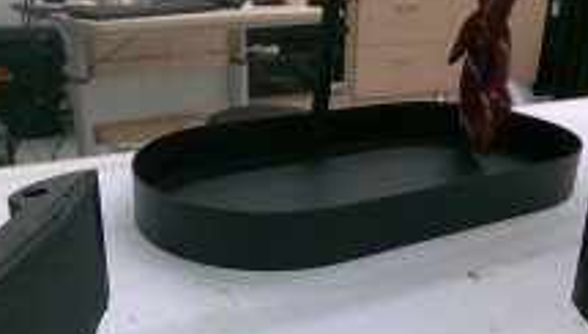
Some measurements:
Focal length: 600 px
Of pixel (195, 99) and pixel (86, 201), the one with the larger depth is pixel (195, 99).
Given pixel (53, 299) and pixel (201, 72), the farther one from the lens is pixel (201, 72).
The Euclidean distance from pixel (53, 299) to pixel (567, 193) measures 35 cm.
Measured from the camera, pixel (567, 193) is 36 cm away.
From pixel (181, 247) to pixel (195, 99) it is 189 cm.
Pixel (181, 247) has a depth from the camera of 28 cm.
